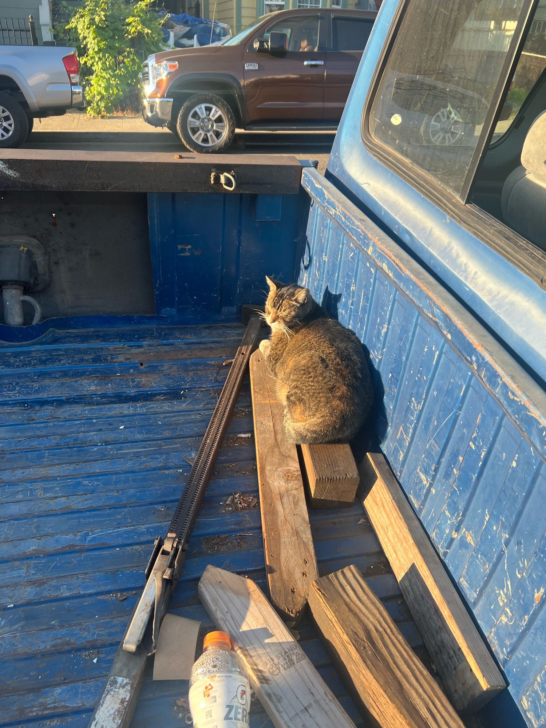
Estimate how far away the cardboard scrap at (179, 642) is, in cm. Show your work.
Edges: (182, 616), (170, 679)
Real span ≈ 21.8 cm
Span in pixels = √((182 - 170)² + (679 - 616)²) = 64 px
Focal length ≈ 490 px
Distance from the camera = focal length · real span / span in pixels = 490 · 21.8 / 64 = 166.9 cm
